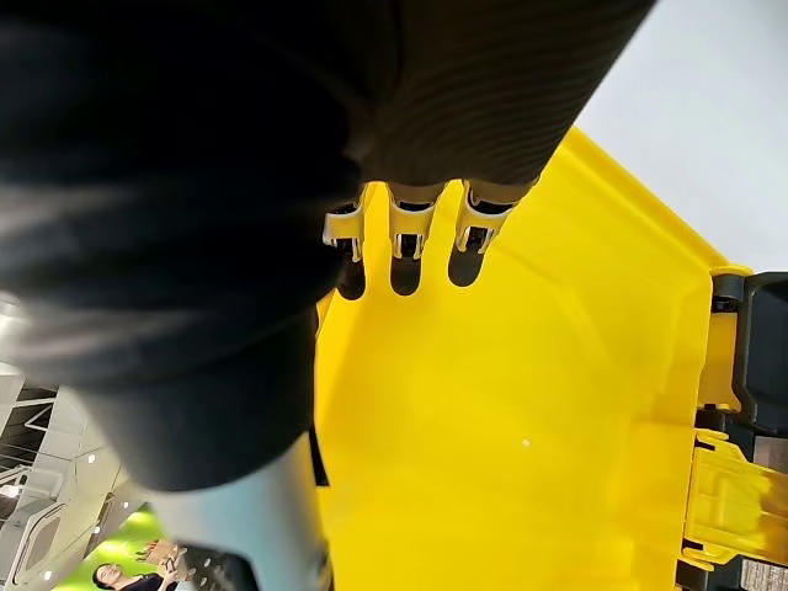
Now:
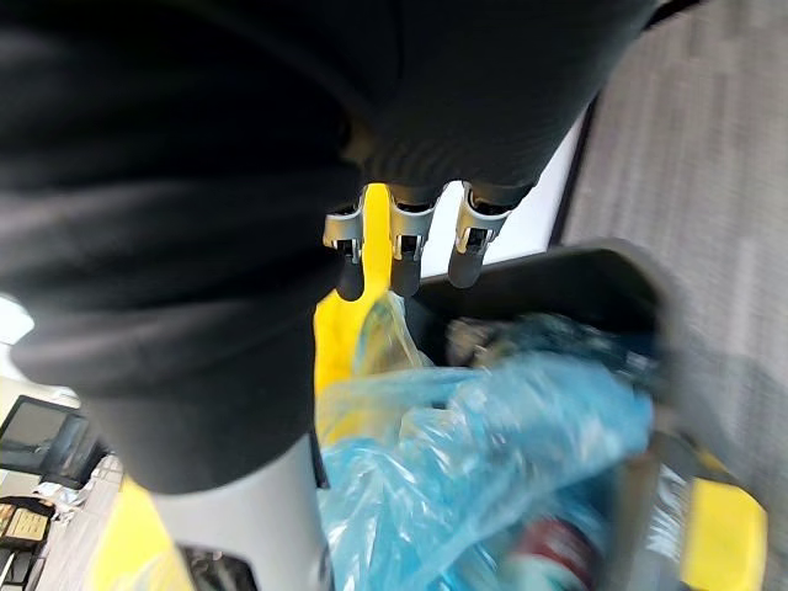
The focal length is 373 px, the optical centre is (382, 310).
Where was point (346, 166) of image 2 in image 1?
on the gripper
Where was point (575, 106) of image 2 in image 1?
on the gripper
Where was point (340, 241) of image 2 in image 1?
on the gripper
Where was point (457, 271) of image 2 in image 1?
on the gripper
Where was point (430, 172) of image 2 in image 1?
on the gripper
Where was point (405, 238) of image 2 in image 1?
on the gripper
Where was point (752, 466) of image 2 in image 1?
out of view
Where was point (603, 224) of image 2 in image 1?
out of view
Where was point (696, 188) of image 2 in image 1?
out of view
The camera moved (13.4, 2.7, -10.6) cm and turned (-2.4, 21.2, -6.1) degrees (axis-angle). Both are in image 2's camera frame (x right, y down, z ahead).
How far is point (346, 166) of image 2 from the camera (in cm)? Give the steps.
Same point in image 1: it moves with the camera, so can't triangulate
Depth: about 5.9 cm
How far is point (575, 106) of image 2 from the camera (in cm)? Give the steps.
Same point in image 1: it moves with the camera, so can't triangulate
Depth: about 7.0 cm
